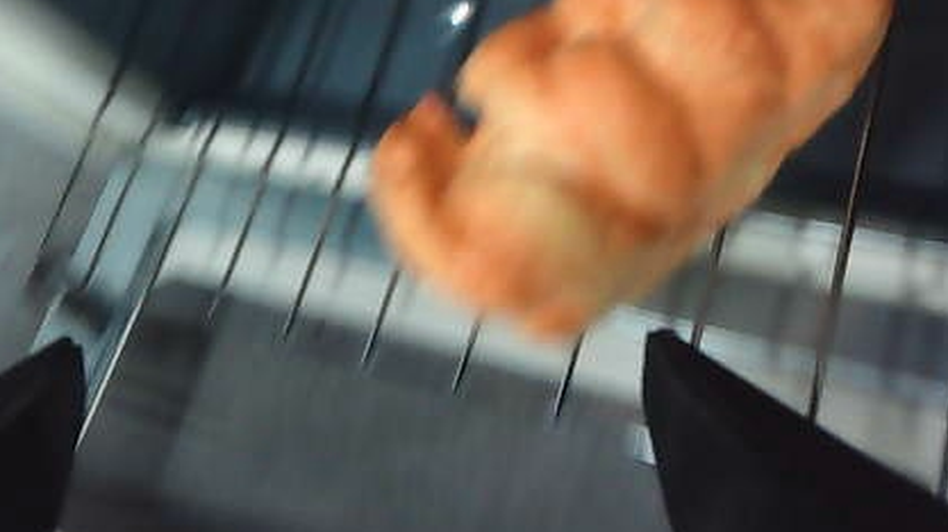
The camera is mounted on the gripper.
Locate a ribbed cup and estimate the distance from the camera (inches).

I don't see a ribbed cup.

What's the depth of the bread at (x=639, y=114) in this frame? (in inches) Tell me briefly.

Roughly 7.1 inches.

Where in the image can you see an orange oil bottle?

I don't see an orange oil bottle.

